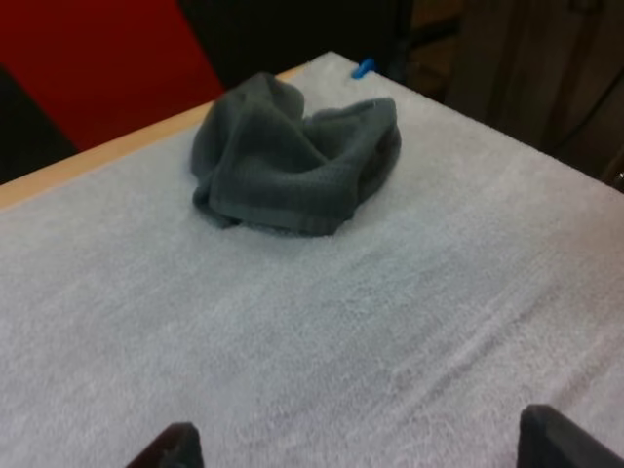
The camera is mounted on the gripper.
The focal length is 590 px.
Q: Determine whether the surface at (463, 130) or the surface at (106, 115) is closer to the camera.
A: the surface at (463, 130)
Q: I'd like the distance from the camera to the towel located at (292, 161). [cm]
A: 58.9 centimetres
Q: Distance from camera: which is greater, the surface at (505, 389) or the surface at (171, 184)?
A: the surface at (171, 184)
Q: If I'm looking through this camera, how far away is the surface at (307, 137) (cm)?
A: 64.3 centimetres
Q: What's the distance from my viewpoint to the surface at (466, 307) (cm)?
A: 51.9 centimetres
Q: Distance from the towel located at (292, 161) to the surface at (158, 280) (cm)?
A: 17.5 centimetres
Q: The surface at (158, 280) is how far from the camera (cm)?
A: 52.0 centimetres
